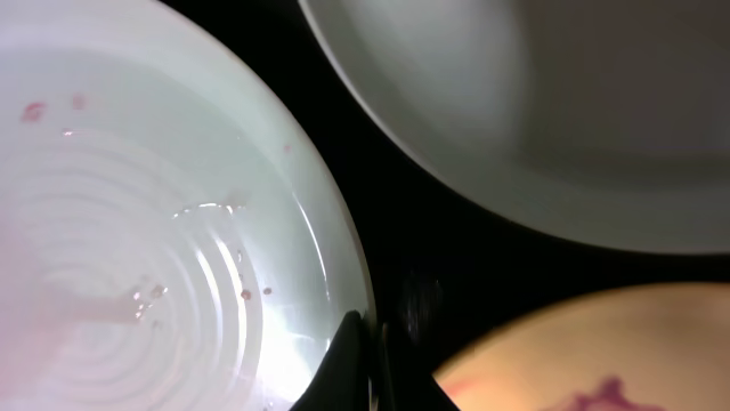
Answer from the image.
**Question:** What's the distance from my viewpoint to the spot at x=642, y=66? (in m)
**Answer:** approximately 0.095 meters

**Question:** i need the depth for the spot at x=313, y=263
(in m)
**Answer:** approximately 0.099 meters

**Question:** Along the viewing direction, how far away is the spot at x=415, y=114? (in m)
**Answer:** approximately 0.097 meters

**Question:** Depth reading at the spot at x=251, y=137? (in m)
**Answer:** approximately 0.097 meters

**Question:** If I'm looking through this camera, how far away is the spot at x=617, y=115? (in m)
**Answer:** approximately 0.097 meters

